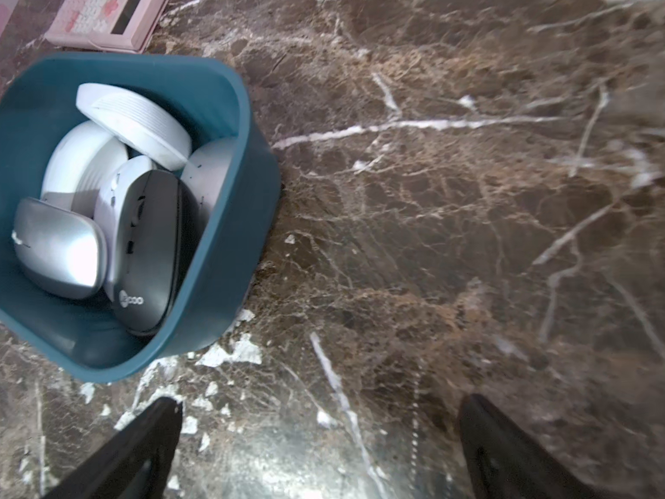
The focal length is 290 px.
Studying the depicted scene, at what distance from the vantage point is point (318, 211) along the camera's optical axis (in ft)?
0.620

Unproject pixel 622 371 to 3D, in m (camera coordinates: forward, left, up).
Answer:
(0.133, -0.124, -0.049)

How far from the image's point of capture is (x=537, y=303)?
0.481ft

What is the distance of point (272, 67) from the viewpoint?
0.756 feet

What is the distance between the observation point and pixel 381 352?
15.9 centimetres

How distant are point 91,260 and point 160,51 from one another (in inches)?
8.63

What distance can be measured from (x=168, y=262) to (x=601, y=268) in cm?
21.2

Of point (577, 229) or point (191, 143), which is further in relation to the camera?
point (191, 143)

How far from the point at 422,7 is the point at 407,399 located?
23.6 cm

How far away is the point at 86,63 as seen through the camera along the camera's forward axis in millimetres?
183

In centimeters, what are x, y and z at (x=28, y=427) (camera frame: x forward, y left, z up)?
(21.3, 24.0, -13.1)

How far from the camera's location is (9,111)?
0.645ft

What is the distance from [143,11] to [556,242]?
392mm

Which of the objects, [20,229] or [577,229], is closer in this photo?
[577,229]

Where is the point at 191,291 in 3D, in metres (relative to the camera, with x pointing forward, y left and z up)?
(0.123, 0.062, -0.017)

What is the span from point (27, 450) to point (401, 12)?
0.413 m

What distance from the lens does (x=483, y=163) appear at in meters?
0.169

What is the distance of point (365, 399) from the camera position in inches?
6.14

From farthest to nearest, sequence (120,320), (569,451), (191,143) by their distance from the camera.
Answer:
(191,143) → (120,320) → (569,451)

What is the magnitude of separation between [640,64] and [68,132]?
1.230ft

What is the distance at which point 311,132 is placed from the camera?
205mm

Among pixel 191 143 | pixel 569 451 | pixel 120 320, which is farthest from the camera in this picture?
pixel 191 143
